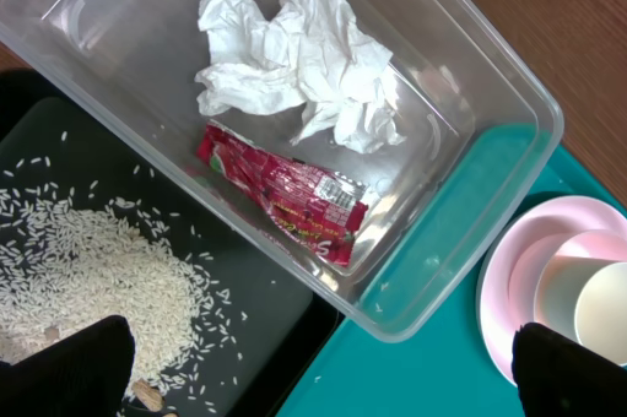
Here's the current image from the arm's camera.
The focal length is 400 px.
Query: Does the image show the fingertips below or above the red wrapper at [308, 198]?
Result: Below
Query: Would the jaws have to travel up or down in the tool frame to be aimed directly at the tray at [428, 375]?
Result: Down
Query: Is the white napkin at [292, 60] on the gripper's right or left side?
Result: Left
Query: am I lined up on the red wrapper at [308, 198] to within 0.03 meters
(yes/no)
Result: No
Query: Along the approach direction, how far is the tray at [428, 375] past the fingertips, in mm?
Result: 178 millimeters
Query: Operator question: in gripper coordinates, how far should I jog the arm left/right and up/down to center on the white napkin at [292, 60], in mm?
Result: Left: 22 millimeters; up: 38 millimeters
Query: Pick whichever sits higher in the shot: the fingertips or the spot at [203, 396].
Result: The fingertips
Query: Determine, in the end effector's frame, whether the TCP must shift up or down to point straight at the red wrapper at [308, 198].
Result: Down
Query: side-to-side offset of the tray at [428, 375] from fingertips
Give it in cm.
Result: Right: 9.3 centimeters
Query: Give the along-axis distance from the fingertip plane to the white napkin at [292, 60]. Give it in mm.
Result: 204 millimeters
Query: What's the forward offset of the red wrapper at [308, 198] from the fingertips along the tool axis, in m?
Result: 0.203 meters
